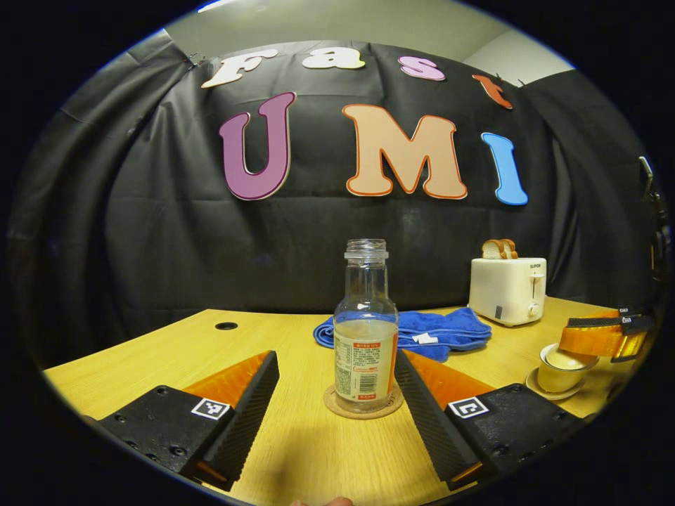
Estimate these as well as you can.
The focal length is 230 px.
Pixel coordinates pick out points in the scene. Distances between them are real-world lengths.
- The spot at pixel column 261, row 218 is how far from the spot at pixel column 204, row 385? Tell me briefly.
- roughly 49.5 cm
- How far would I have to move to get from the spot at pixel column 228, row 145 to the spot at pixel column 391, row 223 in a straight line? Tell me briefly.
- Just about 52.0 cm.
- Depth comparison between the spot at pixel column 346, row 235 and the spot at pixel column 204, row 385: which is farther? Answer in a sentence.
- The spot at pixel column 346, row 235, it's more distant.
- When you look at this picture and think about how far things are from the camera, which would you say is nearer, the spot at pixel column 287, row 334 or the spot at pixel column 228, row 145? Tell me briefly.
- Looks like the spot at pixel column 287, row 334.
